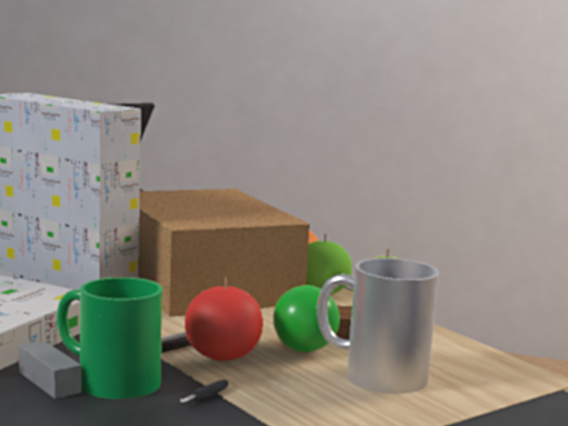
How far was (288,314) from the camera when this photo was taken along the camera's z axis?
92.1 centimetres

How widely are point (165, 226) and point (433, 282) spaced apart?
0.324 metres

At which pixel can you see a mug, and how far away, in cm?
(386,323), 84.1 cm

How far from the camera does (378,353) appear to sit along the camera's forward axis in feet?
2.783

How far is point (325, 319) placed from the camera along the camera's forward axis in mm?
903

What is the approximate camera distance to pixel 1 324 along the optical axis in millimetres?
889

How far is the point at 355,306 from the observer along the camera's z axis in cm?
86.4

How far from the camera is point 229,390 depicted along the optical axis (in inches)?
33.23

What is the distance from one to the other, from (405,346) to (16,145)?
1.635 ft

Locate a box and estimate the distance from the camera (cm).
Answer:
(218, 245), 104.5 cm

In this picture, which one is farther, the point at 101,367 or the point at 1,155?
the point at 1,155

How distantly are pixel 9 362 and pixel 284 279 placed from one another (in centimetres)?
33.1

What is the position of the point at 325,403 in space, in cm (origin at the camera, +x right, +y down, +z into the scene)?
(3.7, 16.7, 82.5)

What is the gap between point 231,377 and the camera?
0.874m

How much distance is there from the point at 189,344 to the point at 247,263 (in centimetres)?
15.0

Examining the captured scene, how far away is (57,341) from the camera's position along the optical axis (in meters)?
0.944

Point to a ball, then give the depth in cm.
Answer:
(302, 319), 91.5 cm

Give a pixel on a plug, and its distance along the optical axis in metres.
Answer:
(205, 391), 0.820 metres

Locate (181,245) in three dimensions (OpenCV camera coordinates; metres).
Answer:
(-0.109, 0.036, 1.026)
